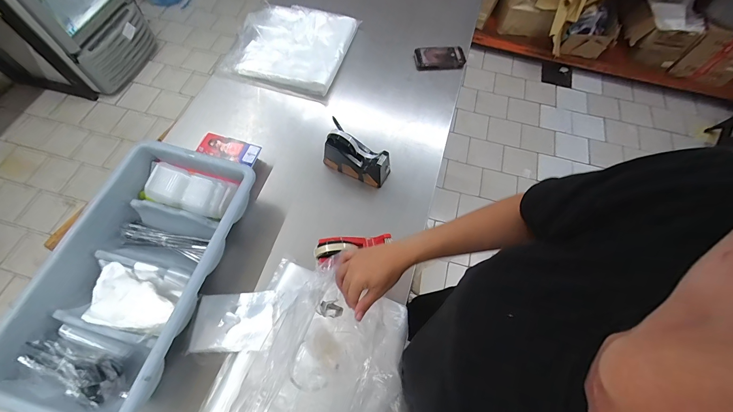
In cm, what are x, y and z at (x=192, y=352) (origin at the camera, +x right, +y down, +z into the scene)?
(-31.7, 26.8, 57.4)

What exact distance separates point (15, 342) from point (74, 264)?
144mm

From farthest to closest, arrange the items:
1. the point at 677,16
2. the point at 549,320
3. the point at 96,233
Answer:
1. the point at 677,16
2. the point at 96,233
3. the point at 549,320

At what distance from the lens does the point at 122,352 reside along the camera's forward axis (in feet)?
1.861

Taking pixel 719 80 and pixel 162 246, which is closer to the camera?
pixel 162 246

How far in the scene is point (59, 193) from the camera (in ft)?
5.524

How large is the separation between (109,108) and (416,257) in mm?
2345

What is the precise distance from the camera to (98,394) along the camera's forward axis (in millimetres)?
530

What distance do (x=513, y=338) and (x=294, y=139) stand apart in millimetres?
710

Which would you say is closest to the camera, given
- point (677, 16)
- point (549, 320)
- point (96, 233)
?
point (549, 320)

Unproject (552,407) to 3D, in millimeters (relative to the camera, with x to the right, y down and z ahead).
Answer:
(135, 147, 229)

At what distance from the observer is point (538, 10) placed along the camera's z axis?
1816 millimetres

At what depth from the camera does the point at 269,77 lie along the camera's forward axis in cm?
90.7

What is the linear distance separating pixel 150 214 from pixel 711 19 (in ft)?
9.199

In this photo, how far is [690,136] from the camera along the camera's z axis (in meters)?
1.895

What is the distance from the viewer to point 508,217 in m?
0.463

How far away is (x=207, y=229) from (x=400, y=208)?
470 mm

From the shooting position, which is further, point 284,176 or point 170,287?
point 284,176

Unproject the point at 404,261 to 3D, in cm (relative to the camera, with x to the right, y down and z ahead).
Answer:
(5.8, 8.4, 48.2)

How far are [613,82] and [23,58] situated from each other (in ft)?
11.953

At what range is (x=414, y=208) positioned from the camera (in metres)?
0.861

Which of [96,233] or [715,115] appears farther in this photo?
[715,115]

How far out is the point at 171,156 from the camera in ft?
2.316
